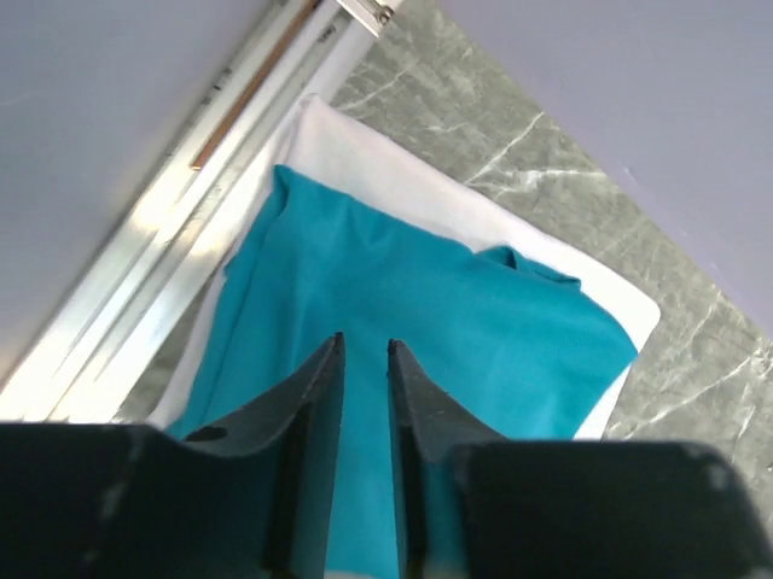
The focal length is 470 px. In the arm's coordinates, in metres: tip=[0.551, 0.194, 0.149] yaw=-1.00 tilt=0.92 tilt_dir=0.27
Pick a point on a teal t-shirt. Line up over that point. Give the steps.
Teal t-shirt: pixel (500, 328)
Spot straight below the gripper: (307, 325)
Error right in the picture ~ 0.109 m
Error up in the picture ~ -0.003 m
Picture right, in the arm's axes = (cos(yaw), sin(yaw)) = (cos(-1.00), sin(-1.00)) = (0.540, -0.841)
Picture up, in the arm's axes = (-sin(yaw), cos(yaw)) = (0.841, 0.540)
Move = error right * picture right + error up * picture up = 0.109 * (0.540, -0.841) + (-0.003) * (0.841, 0.540) = (0.056, -0.093) m
Goal = tip + move = (0.551, 0.194) + (0.056, -0.093) = (0.607, 0.101) m
Length of the move = sqrt(0.056**2 + (-0.093)**2) = 0.109 m
Lined up before moving (within 0.02 m)? 0.109 >= 0.02, so no
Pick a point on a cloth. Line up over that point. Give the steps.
Cloth: pixel (331, 147)
Spot straight below the gripper: (307, 325)
Error right in the picture ~ 0.014 m
Error up in the picture ~ 0.093 m
Picture right, in the arm's axes = (cos(yaw), sin(yaw)) = (cos(-1.00), sin(-1.00)) = (0.540, -0.841)
Picture up, in the arm's axes = (-sin(yaw), cos(yaw)) = (0.841, 0.540)
Move = error right * picture right + error up * picture up = 0.014 * (0.540, -0.841) + 0.093 * (0.841, 0.540) = (0.086, 0.038) m
Goal = tip + move = (0.551, 0.194) + (0.086, 0.038) = (0.637, 0.232) m
Length of the move = sqrt(0.086**2 + 0.038**2) = 0.094 m
Lined up before moving (within 0.02 m)? 0.094 >= 0.02, so no
